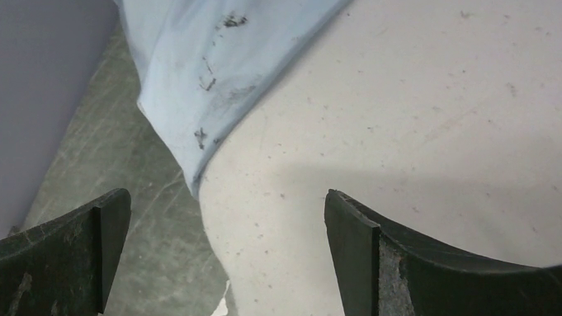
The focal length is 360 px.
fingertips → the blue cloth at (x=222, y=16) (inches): 5
